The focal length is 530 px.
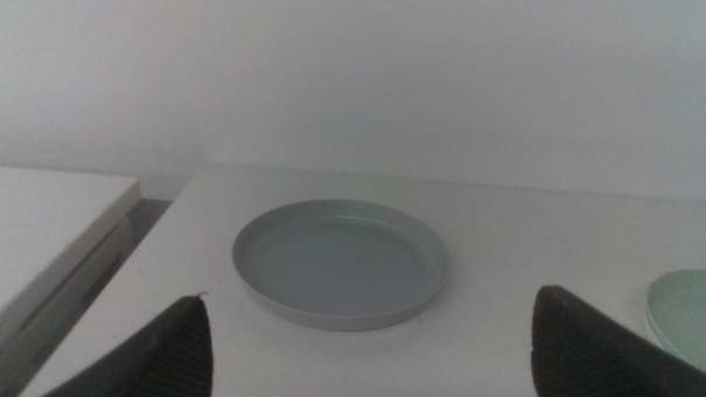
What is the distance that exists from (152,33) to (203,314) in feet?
1.77

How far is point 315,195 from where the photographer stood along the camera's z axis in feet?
1.93

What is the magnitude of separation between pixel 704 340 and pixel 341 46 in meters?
0.43

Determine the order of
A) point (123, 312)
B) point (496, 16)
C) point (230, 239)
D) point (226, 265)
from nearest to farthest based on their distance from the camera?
point (123, 312)
point (226, 265)
point (230, 239)
point (496, 16)

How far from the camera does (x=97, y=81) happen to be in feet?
1.99

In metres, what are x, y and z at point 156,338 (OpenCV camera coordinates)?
(-0.035, 0.025, 0.096)

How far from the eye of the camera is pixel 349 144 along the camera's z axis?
0.63m

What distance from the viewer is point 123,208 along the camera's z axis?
1.841 feet

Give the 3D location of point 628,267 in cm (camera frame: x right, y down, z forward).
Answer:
(25.3, 6.4, 48.9)

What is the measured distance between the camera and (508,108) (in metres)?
0.60

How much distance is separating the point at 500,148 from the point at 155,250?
39.2cm

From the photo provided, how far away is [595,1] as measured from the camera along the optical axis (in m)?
0.54

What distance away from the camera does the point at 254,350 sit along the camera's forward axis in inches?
14.35

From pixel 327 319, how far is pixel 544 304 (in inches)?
11.01

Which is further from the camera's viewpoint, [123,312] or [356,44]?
[356,44]

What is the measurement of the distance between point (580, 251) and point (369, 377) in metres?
0.27

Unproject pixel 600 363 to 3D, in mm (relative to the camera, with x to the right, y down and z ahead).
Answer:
(42, 28, 91)

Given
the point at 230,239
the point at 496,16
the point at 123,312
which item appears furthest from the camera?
the point at 496,16

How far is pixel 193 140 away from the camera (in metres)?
0.63

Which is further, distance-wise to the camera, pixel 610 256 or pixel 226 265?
pixel 610 256

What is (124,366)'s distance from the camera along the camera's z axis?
86 mm

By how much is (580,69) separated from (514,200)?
0.16 metres

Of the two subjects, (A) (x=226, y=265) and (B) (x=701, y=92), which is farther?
(B) (x=701, y=92)
